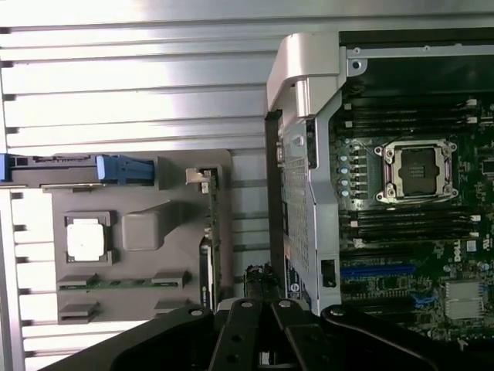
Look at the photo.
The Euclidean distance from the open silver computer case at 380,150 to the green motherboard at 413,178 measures 5 centimeters.
